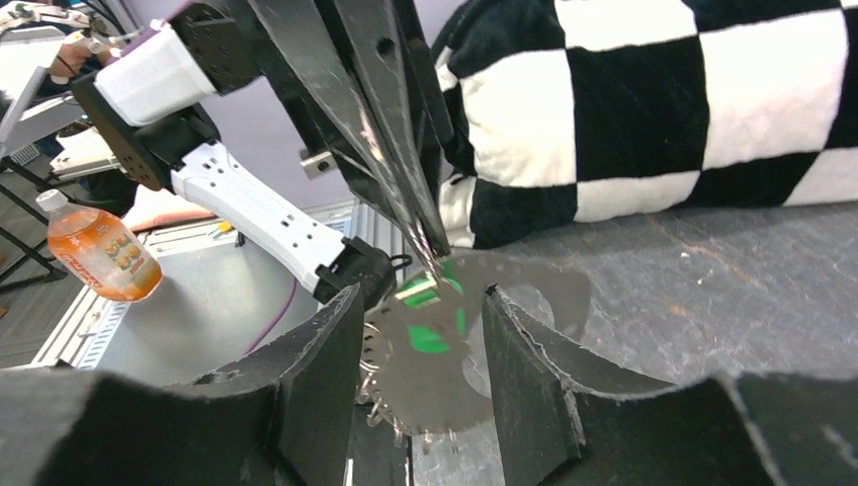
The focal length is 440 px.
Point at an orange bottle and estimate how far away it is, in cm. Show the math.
Position in the image: (93, 243)
Edge pixels: (71, 270), (118, 219)
Size in the image = √((118 - 71)² + (270 - 219)²) = 69 px
True size ≈ 10.0 cm
Distance from the camera = focal length × true size / size in the image = 440 × 10.0 / 69 = 63.8 cm
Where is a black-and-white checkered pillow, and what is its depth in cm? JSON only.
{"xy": [635, 105], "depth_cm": 50.0}
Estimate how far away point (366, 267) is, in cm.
48.4
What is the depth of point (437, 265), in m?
0.160
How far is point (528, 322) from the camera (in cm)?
10.6
